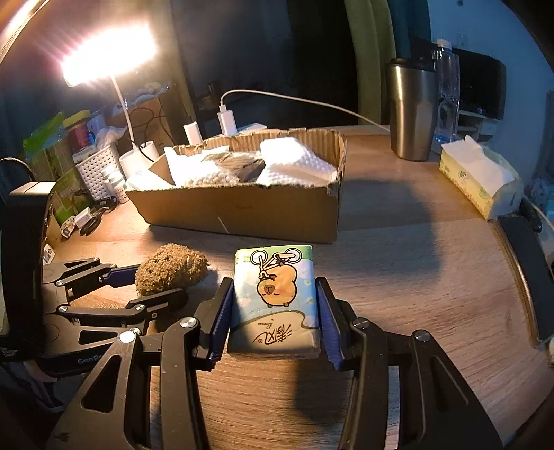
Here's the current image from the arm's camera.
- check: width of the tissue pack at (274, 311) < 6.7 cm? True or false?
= true
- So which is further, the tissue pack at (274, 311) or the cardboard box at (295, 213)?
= cardboard box
